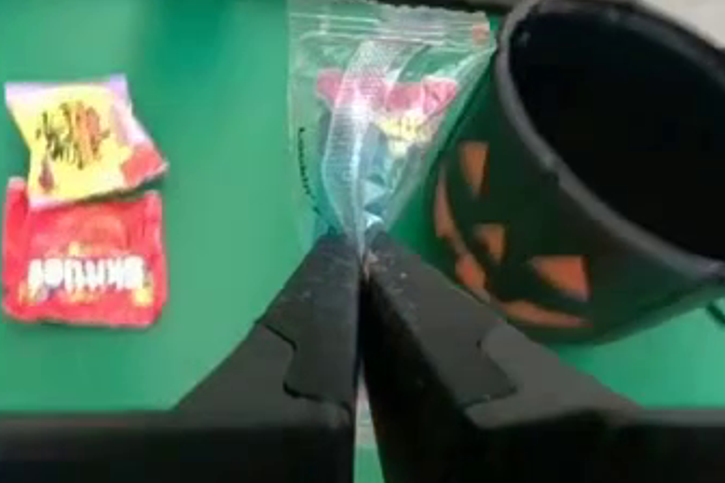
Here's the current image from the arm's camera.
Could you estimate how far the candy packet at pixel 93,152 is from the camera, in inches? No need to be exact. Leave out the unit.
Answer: 15
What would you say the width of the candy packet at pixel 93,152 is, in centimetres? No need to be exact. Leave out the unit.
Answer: 6
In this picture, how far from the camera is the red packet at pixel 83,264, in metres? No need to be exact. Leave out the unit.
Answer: 0.35
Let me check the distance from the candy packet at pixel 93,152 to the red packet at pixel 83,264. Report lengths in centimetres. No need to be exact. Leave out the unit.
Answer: 6
